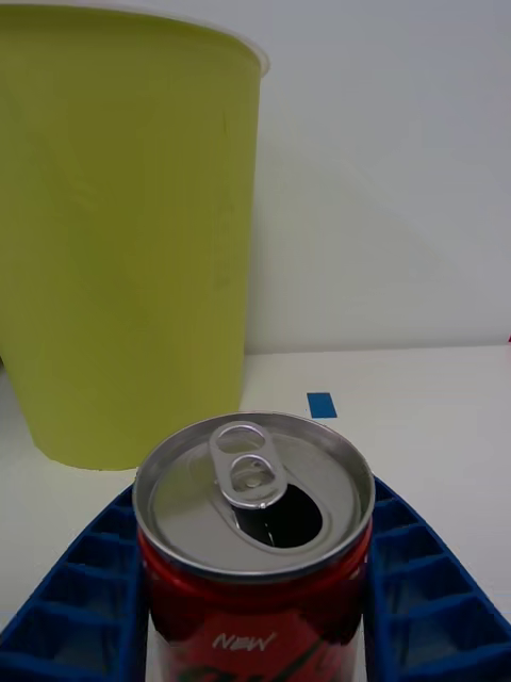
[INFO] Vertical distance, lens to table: 16.9 centimetres
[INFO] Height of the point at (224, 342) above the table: 6.8 centimetres
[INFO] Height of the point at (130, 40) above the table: 21.8 centimetres
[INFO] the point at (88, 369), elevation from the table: 7.1 centimetres
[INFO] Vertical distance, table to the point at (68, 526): 0.0 centimetres
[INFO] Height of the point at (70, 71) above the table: 20.7 centimetres
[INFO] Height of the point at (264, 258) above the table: 9.4 centimetres
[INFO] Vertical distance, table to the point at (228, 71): 21.3 centimetres
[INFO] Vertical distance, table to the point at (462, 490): 0.0 centimetres
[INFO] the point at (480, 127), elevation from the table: 20.1 centimetres
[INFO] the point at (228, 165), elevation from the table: 17.2 centimetres
